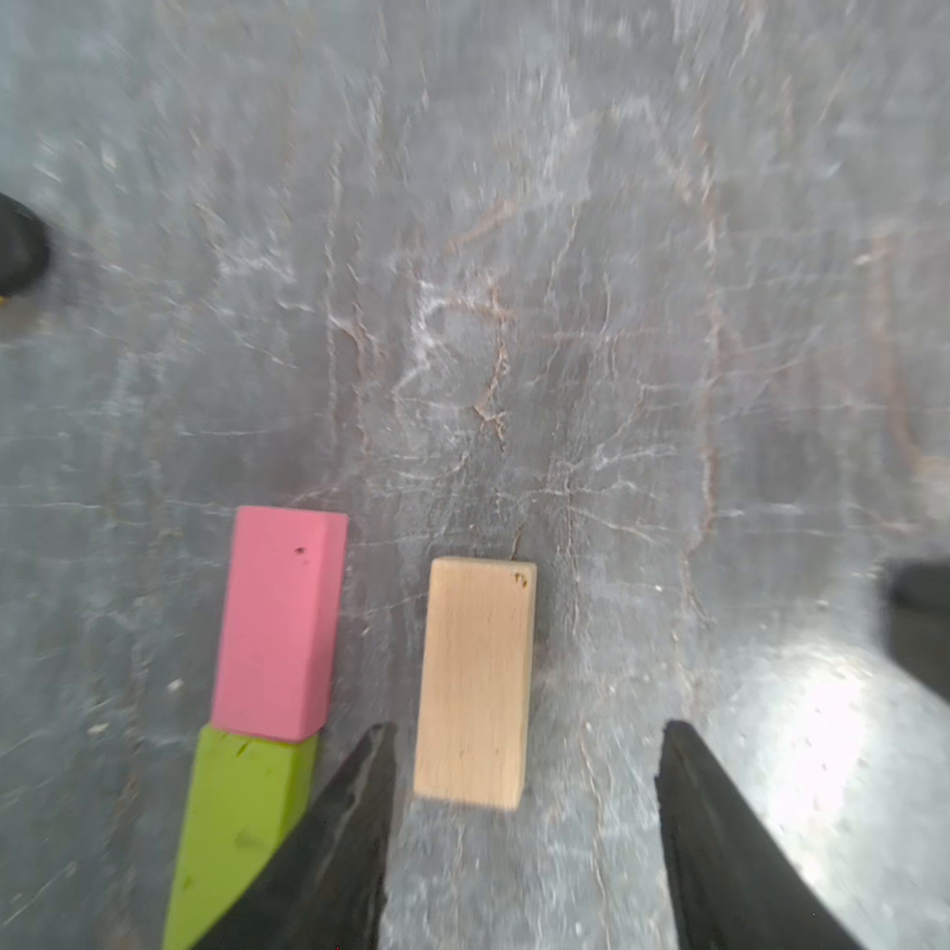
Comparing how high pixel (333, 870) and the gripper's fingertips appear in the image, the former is lower.
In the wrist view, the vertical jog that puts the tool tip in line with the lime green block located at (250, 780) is 54 mm down.
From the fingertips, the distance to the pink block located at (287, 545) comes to 94 mm.
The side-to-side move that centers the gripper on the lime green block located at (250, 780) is 76 mm to the left.
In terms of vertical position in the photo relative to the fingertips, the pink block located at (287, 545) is further up.
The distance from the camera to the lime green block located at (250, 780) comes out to 148 mm.
